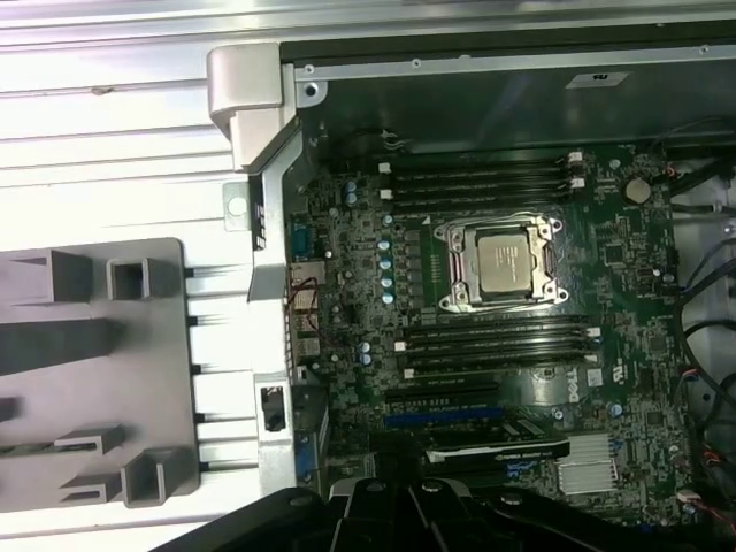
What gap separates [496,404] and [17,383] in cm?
38.0

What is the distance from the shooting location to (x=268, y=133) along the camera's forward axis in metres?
0.21

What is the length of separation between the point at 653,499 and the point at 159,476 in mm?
378

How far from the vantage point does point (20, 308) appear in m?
0.36

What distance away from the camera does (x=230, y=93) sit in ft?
0.69

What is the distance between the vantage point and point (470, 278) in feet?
1.16

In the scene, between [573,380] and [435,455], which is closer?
[435,455]

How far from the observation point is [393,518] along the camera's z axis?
9.6 cm

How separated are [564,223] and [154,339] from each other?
0.34 meters

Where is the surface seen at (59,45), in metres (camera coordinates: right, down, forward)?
(-0.258, -0.200, 0.379)

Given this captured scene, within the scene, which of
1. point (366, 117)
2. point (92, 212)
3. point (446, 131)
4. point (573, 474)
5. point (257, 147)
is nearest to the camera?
point (257, 147)

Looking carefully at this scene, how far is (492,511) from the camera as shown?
4.15 inches

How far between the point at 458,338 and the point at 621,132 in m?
0.20

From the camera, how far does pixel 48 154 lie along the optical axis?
37.6cm

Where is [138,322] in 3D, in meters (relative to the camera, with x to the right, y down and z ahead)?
(-0.183, 0.032, 0.365)

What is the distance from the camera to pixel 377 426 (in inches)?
13.90

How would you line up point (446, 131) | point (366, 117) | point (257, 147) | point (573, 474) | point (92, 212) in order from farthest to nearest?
point (92, 212) > point (573, 474) > point (446, 131) > point (366, 117) > point (257, 147)

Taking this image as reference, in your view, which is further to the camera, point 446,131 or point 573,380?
point 573,380

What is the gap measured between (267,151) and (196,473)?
0.28 m

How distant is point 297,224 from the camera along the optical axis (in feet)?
1.15

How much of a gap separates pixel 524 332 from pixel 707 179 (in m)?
0.20

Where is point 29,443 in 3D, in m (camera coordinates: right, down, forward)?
(-0.269, 0.128, 0.359)

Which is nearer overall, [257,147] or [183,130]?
[257,147]
